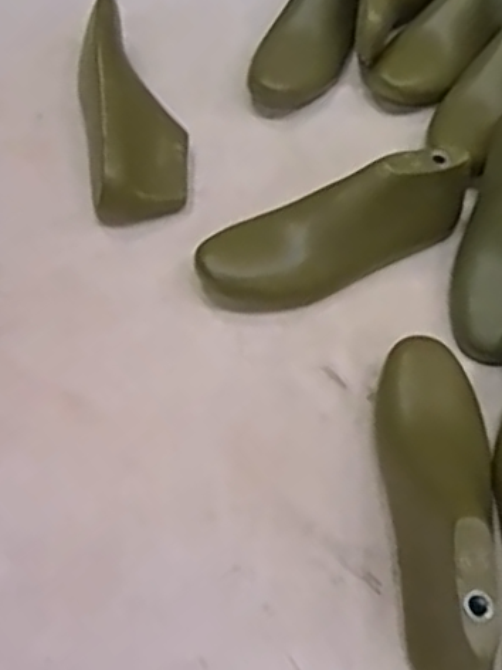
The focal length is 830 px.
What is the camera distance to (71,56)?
2.457 ft

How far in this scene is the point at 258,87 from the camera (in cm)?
77.3

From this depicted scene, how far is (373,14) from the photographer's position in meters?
0.766

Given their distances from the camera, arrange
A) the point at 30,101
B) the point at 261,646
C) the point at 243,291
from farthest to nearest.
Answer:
the point at 30,101, the point at 243,291, the point at 261,646

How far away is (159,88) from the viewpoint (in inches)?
30.40

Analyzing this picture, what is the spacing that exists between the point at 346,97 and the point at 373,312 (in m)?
0.259

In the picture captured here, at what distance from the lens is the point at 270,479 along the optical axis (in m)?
0.598

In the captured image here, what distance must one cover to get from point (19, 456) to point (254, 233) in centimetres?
25.2

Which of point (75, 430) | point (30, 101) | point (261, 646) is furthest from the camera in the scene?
point (30, 101)

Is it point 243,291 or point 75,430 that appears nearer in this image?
point 75,430

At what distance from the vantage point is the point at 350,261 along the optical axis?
679 millimetres

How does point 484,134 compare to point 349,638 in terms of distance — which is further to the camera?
point 484,134

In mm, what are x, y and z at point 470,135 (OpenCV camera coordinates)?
(202, -185, 770)

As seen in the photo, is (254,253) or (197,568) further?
(254,253)

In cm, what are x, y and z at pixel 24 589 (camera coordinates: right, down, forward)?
(-14.7, 16.4, 53.8)

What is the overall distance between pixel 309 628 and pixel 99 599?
138 millimetres

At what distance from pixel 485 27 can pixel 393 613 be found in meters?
0.546

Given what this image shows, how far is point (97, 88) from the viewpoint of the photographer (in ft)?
2.313

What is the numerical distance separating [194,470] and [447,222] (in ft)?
1.001

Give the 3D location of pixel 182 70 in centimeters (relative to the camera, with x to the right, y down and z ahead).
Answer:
(-6.7, -25.7, 79.3)

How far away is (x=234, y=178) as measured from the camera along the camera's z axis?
0.739 metres

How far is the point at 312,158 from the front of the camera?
0.772 meters

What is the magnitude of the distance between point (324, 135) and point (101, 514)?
418mm
